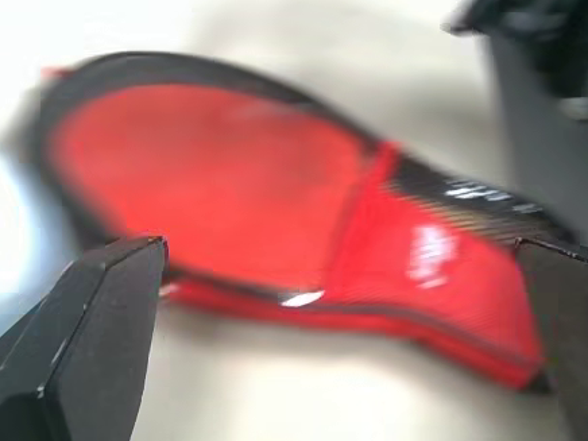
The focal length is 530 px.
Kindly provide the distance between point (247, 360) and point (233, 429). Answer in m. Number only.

0.024

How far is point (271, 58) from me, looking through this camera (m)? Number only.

0.341

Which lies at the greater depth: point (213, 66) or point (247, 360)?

point (213, 66)

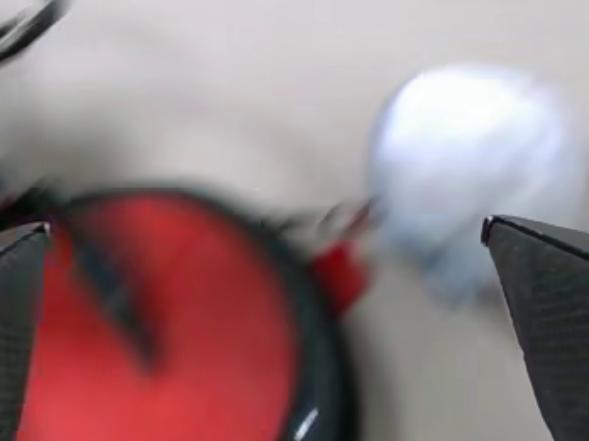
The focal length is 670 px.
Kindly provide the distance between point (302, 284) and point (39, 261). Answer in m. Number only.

0.156

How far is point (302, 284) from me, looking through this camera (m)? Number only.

0.247

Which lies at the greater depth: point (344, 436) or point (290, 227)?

point (290, 227)

